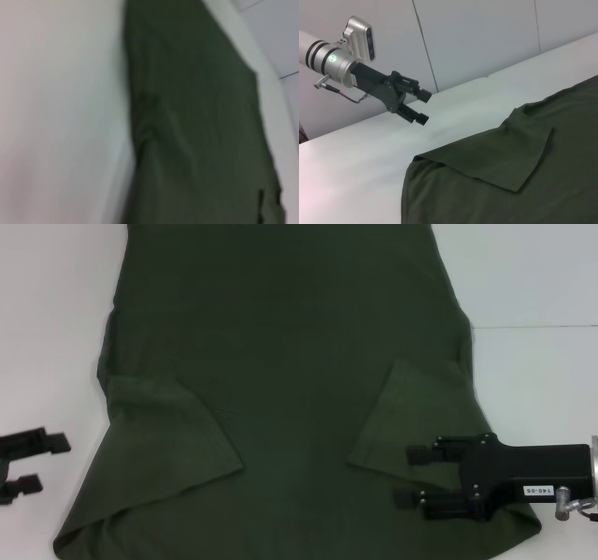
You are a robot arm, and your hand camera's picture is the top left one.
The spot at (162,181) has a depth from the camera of 12.4 inches.
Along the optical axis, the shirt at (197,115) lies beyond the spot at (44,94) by 8.6 inches.
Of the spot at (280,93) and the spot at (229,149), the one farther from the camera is the spot at (280,93).
